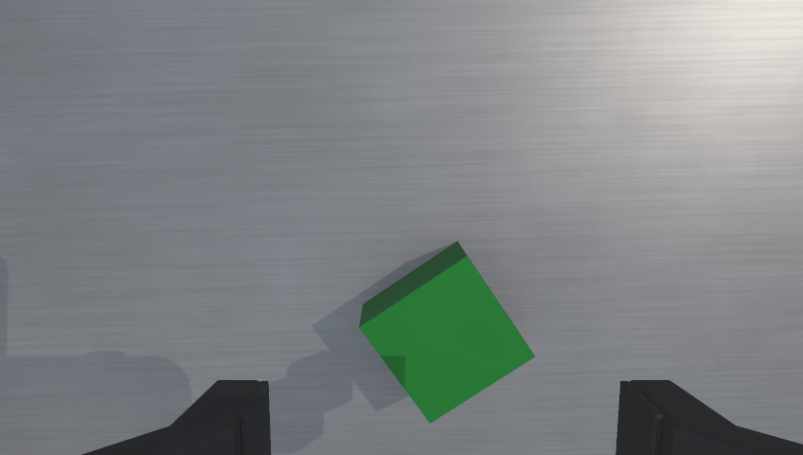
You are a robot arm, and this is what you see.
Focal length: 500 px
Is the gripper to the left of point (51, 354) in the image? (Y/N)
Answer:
N.
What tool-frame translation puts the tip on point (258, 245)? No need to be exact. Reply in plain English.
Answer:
65 millimetres left, 24 millimetres up and 92 millimetres forward from the fingertips.
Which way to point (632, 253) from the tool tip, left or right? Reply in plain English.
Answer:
The answer is right.
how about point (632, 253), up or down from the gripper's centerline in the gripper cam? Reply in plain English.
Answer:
It's up.
